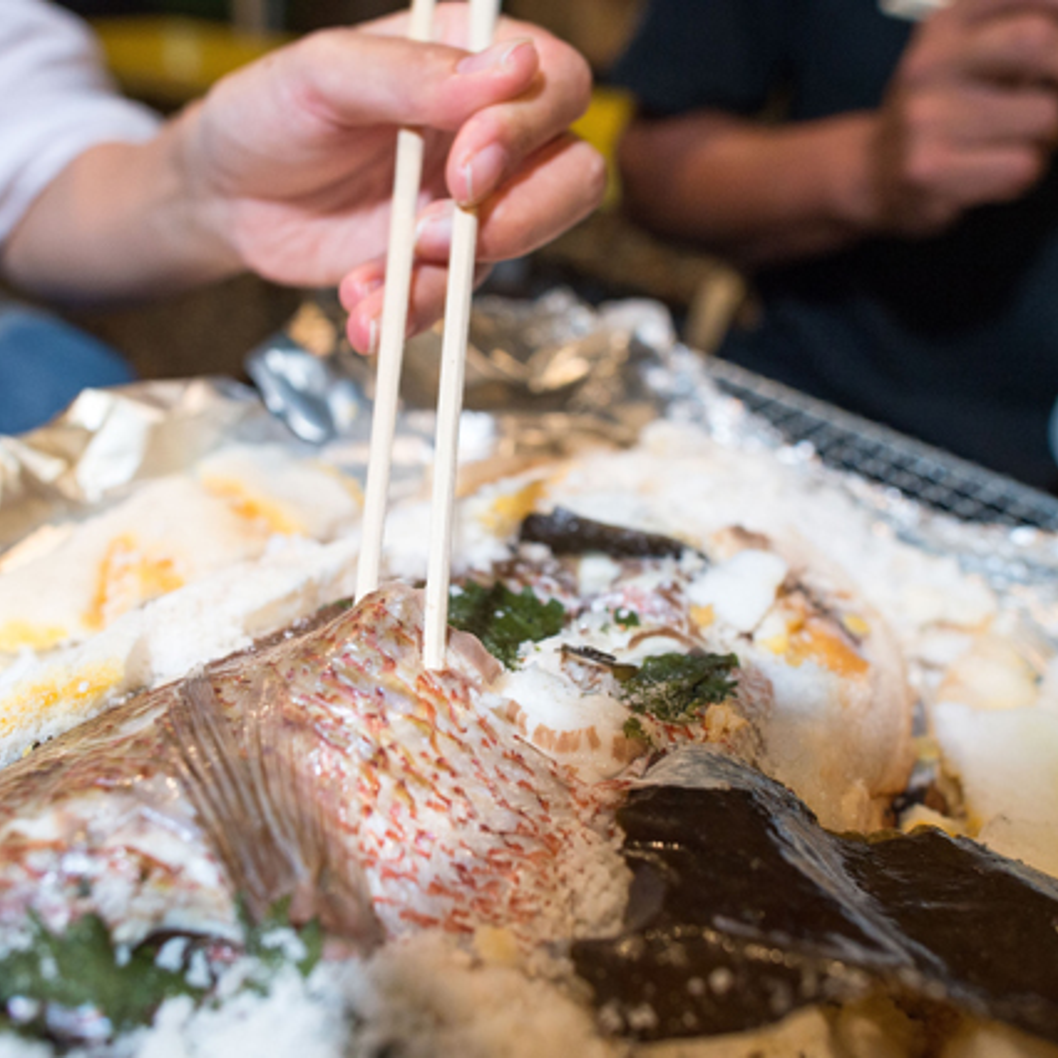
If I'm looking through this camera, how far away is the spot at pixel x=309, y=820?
The spot at pixel x=309, y=820 has a depth from the camera of 21.8cm.
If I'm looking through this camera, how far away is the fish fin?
The fish fin has a depth from the camera of 21.8cm.
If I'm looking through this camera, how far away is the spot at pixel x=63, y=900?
The spot at pixel x=63, y=900 has a depth from the camera of 20.2cm.
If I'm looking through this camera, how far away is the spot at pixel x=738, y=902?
The spot at pixel x=738, y=902 has a depth from the camera of 20.7cm.
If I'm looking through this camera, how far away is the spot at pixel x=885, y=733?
The spot at pixel x=885, y=733 has a depth from the camera of 30.3cm.
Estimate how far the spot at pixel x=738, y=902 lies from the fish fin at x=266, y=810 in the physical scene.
Going straight from the fish fin at x=266, y=810 to the spot at pixel x=738, y=902 covers 9.5cm.
